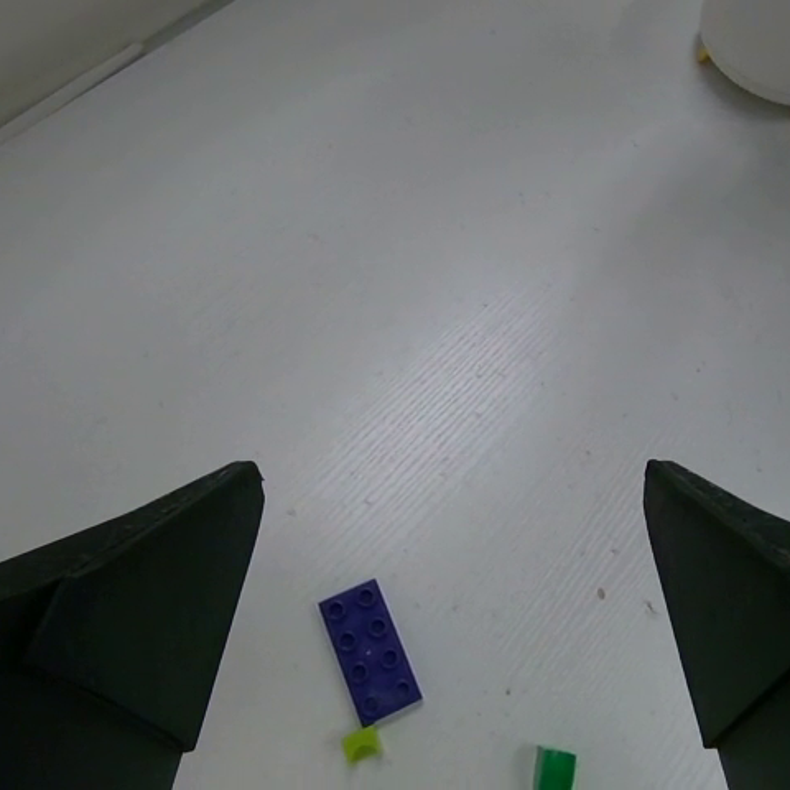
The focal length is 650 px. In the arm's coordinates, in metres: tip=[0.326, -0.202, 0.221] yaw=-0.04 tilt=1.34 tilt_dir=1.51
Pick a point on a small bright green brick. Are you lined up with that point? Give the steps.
Small bright green brick: at (555, 766)
Spot straight below the gripper: (440, 607)
Offset right in the picture ≈ 0.054 m
Offset up in the picture ≈ -0.074 m
Picture right, in the arm's axes = (cos(yaw), sin(yaw)) = (cos(-0.04), sin(-0.04)) = (0.999, -0.040)
Picture up, in the arm's axes = (-sin(yaw), cos(yaw)) = (0.040, 0.999)
Move = offset right * picture right + offset up * picture up = 0.054 * (0.999, -0.040) + (-0.074) * (0.040, 0.999) = (0.051, -0.076) m
Goal = tip + move = (0.326, -0.202) + (0.051, -0.076) = (0.377, -0.278) m
Distance to move = sqrt(0.051^2 + (-0.076)^2) = 0.092 m
Lined up (within 0.02 m)? 0.092 >= 0.02, so no
